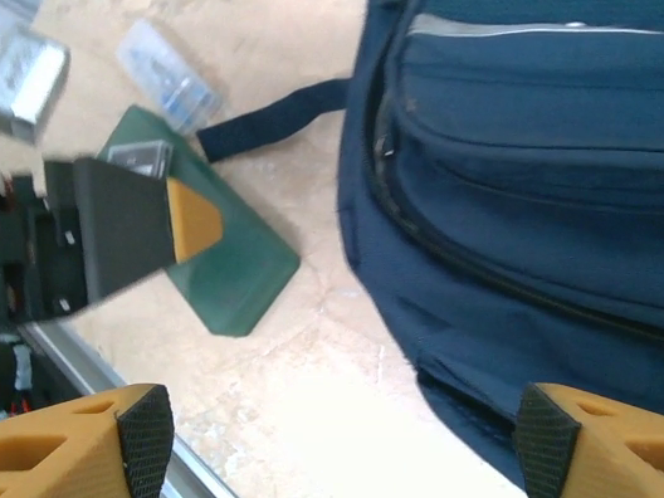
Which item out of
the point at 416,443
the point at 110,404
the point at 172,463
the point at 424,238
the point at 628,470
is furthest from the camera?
the point at 172,463

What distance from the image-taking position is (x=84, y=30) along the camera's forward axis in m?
0.483

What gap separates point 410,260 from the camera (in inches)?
7.28

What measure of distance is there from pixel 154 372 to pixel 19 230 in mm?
200

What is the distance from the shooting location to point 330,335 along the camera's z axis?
0.968 feet

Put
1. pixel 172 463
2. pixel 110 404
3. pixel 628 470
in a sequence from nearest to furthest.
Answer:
pixel 628 470 < pixel 110 404 < pixel 172 463

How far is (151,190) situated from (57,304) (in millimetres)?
56

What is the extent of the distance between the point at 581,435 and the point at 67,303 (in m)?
0.181

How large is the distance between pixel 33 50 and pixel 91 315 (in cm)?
24.0

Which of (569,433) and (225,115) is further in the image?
(225,115)

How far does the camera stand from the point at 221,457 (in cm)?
31.8

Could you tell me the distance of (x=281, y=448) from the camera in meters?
0.298

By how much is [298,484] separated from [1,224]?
207mm

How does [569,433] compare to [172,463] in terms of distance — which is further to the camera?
[172,463]

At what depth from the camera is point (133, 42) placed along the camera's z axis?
0.434 meters

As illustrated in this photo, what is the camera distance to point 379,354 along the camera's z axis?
0.912 feet

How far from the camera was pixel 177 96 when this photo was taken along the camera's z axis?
379mm

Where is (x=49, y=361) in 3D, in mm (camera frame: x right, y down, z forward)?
(-228, 91, 405)

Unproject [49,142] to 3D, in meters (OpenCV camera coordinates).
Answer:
(-0.273, -0.103, 0.478)

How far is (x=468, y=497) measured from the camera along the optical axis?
0.244m

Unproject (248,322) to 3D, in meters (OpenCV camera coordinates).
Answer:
(-0.052, 0.046, 0.311)

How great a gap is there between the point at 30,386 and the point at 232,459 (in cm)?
20.4
